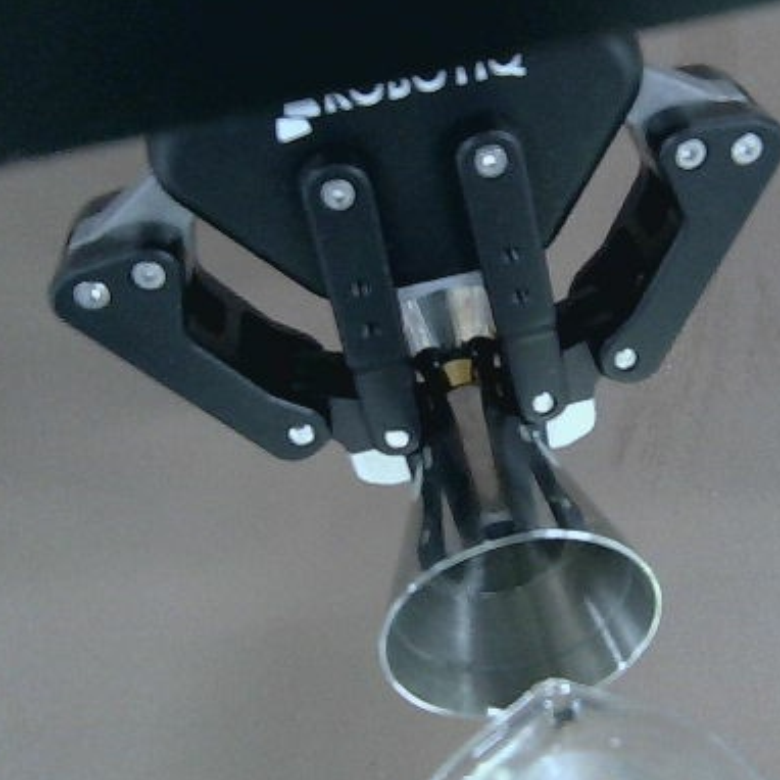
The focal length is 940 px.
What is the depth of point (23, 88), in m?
0.063
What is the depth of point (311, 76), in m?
0.067
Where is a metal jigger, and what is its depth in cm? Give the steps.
Location: (521, 589)
Opposite edges: (407, 538), (660, 595)
Size in the image = sqrt((660 - 407)^2 + (595 - 538)^2) = 259 px
Physical size ≈ 4.8 cm
Depth = focal length * physical size / size in the image = 940 * 4.8 / 259 = 17.4 cm
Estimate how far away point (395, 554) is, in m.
0.337
